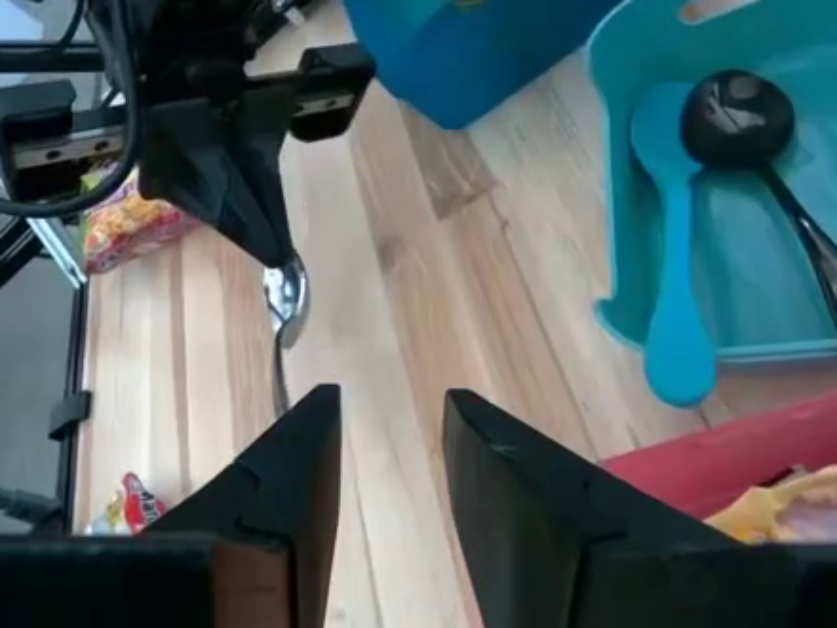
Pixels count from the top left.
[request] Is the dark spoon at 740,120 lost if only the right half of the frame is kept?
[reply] no
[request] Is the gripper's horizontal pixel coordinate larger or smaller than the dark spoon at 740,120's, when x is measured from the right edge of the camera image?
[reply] larger
